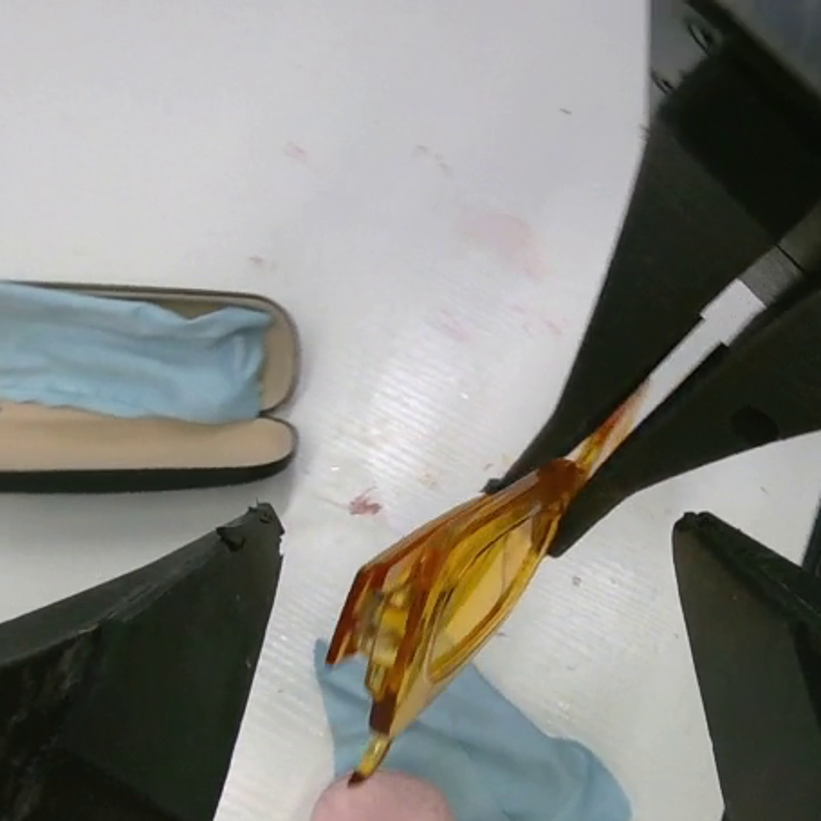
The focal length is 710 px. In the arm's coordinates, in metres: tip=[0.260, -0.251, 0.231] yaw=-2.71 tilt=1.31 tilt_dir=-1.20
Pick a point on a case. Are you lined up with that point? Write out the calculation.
Case: at (6, 446)
Going straight down, the gripper lands at: (393, 658)
Error right in the image ≈ -0.174 m
Error up in the image ≈ 0.078 m
Image right, in the arm's axes = (cos(yaw), sin(yaw)) = (cos(-2.71), sin(-2.71)) = (-0.908, -0.418)
Image up, in the arm's axes = (-sin(yaw), cos(yaw)) = (0.418, -0.908)
Move = error right * image right + error up * image up = -0.174 * (-0.908, -0.418) + 0.078 * (0.418, -0.908) = (0.191, 0.002) m
Goal = tip + move = (0.260, -0.251) + (0.191, 0.002) = (0.451, -0.249) m
Distance to move = sqrt(0.191^2 + 0.002^2) = 0.191 m
Lined up (within 0.02 m)? 0.191 >= 0.02, so no
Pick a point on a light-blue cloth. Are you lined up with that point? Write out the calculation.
Light-blue cloth: at (74, 350)
Going straight down, the gripper lands at: (393, 658)
Error right in the image ≈ -0.161 m
Error up in the image ≈ 0.131 m
Image right, in the arm's axes = (cos(yaw), sin(yaw)) = (cos(-2.71), sin(-2.71)) = (-0.908, -0.418)
Image up, in the arm's axes = (-sin(yaw), cos(yaw)) = (0.418, -0.908)
Move = error right * image right + error up * image up = -0.161 * (-0.908, -0.418) + 0.131 * (0.418, -0.908) = (0.201, -0.052) m
Goal = tip + move = (0.260, -0.251) + (0.201, -0.052) = (0.461, -0.303) m
Distance to move = sqrt(0.201^2 + (-0.052)^2) = 0.208 m
Lined up (within 0.02 m)? 0.208 >= 0.02, so no
